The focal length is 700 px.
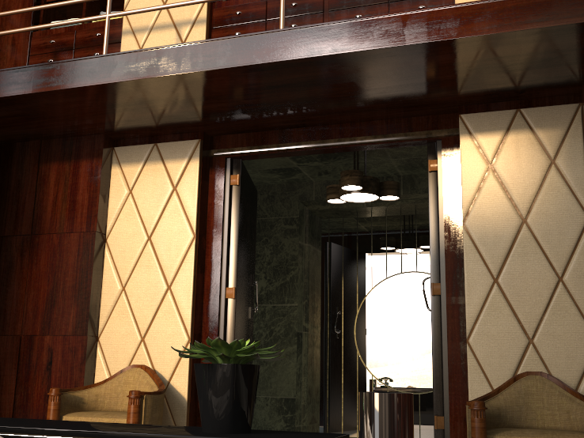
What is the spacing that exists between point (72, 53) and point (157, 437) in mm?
3787

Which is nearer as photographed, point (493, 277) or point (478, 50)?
point (478, 50)

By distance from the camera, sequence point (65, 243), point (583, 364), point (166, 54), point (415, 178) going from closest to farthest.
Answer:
point (583, 364) < point (166, 54) < point (65, 243) < point (415, 178)

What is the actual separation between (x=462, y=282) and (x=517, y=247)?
0.34 metres

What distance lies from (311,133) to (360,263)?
6.09 ft

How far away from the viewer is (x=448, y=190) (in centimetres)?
376

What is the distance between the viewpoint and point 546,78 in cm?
338

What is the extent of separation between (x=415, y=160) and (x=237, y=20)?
1610 millimetres

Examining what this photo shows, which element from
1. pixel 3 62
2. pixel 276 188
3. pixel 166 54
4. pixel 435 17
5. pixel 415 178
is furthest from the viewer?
pixel 276 188

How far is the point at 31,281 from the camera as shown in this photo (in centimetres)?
421

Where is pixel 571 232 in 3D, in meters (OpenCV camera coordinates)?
(1.35, 0.07, 3.39)

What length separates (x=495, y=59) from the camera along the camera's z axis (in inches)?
125

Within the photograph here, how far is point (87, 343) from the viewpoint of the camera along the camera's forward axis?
4000mm

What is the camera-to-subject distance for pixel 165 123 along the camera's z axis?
13.4 feet

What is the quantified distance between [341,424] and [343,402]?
6.3 inches

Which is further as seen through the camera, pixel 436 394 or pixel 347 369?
pixel 347 369

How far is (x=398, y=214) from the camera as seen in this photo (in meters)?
5.65

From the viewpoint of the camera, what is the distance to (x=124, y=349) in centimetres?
402

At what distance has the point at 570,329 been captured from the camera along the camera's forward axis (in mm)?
3300

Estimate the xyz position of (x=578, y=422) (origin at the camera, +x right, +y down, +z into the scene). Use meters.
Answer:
(1.22, 0.87, 3.00)

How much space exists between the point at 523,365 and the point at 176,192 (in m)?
2.13

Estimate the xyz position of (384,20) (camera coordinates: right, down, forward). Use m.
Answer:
(0.41, -0.88, 3.12)

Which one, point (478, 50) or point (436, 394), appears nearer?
point (478, 50)
